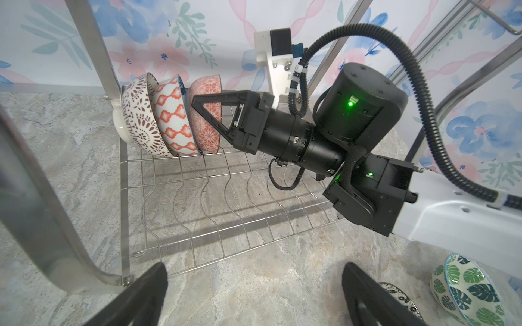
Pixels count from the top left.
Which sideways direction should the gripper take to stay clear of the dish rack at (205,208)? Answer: Right.
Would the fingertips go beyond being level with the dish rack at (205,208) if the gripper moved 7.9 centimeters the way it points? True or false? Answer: False.
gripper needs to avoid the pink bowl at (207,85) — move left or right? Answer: Right.
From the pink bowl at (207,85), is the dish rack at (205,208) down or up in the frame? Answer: Down.
